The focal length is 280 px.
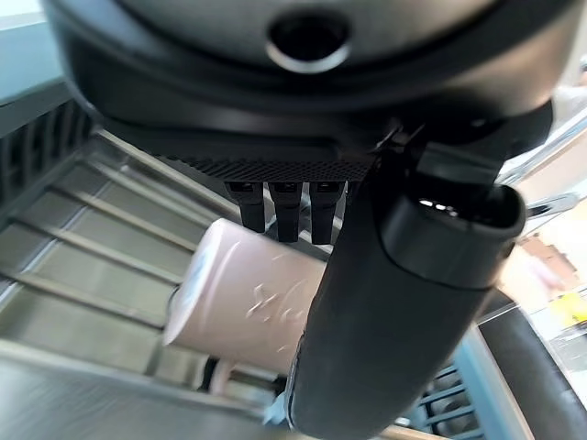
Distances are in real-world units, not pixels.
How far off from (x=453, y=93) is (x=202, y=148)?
0.051 metres

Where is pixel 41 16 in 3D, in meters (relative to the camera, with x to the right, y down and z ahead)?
(-0.130, -0.106, 0.130)

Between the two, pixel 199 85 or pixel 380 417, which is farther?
pixel 380 417

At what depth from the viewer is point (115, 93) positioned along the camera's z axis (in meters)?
0.049

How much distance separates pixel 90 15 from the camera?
0.041 metres

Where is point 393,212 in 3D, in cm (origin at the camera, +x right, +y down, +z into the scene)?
(1.8, -0.4, 5.7)

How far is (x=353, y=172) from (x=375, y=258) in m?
0.028

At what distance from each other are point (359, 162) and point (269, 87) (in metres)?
0.030

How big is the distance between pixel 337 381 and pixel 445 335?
35 millimetres

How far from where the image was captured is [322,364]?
0.082m

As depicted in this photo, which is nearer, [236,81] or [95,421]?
[236,81]

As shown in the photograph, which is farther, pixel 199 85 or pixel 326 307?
pixel 326 307

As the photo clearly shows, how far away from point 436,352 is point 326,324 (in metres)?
0.028

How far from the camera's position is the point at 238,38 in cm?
4.5

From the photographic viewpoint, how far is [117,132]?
5.7cm

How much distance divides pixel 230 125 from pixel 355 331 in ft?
0.187

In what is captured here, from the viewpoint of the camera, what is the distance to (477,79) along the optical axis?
0.151 ft

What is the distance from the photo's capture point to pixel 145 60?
4.5 cm

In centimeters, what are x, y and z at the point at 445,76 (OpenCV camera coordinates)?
(2.3, -2.6, 4.6)

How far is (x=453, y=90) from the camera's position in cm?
4.8

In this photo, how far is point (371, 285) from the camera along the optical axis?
0.064m
